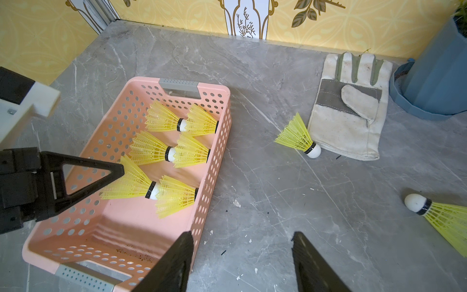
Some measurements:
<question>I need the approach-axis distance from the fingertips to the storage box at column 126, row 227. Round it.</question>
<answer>0.14 m.</answer>
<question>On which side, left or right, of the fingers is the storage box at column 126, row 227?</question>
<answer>Left.</answer>
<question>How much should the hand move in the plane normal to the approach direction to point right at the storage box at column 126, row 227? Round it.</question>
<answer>0.20 m left, 0.16 m down.</answer>
